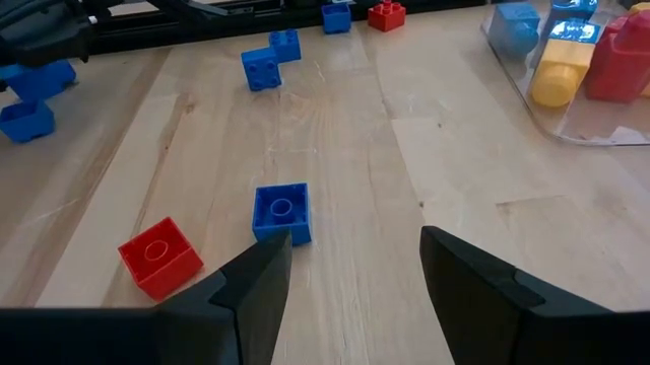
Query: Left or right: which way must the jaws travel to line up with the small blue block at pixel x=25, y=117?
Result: left
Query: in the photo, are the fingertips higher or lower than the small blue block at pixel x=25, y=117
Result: lower
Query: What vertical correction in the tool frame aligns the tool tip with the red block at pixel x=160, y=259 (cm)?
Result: down 4.5 cm
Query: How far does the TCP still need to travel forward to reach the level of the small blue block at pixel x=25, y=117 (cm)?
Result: 19.7 cm
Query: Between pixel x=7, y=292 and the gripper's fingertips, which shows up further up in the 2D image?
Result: the gripper's fingertips
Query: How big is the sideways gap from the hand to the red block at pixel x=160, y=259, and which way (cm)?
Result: left 10.1 cm
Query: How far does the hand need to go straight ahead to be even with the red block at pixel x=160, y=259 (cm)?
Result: 5.6 cm
